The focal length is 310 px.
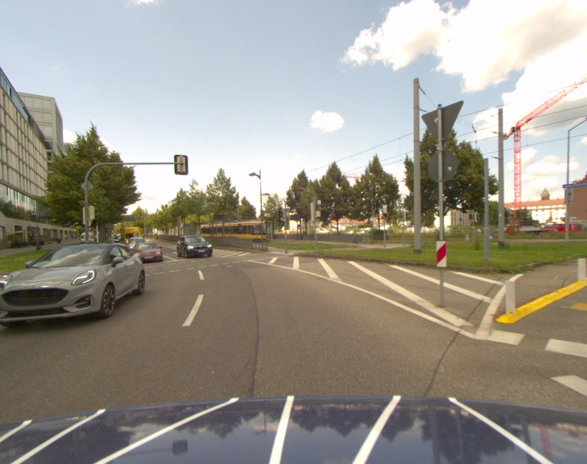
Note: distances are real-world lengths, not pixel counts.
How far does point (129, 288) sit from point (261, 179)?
61.0ft

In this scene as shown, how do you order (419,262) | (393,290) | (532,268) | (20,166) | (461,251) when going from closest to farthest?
(393,290) → (532,268) → (419,262) → (461,251) → (20,166)

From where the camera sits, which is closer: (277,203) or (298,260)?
(298,260)

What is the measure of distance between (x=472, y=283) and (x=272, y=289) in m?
5.52

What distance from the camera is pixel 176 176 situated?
15291 millimetres

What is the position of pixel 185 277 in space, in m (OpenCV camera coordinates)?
(-4.42, 1.88, 12.79)

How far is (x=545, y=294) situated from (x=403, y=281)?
3.36 meters

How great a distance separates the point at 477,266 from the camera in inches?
408

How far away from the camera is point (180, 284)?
1108 centimetres

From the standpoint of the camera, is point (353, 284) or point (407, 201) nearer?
point (353, 284)

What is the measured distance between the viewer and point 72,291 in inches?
220

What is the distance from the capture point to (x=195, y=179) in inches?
1680

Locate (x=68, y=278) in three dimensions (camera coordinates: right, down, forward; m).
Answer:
(-4.29, 0.89, 5.93)

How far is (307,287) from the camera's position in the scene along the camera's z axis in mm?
9350

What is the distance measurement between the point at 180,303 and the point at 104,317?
197 cm

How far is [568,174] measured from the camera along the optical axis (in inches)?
1054

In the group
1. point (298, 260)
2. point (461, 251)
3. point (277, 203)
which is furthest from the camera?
point (277, 203)

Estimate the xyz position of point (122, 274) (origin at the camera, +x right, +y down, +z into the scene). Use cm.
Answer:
(-402, 101, 734)

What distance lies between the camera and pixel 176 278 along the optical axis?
12.8m

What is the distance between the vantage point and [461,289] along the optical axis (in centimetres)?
777

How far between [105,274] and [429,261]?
424 inches

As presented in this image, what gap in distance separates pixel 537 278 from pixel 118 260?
11.3m

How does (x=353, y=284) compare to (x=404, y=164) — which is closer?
(x=353, y=284)
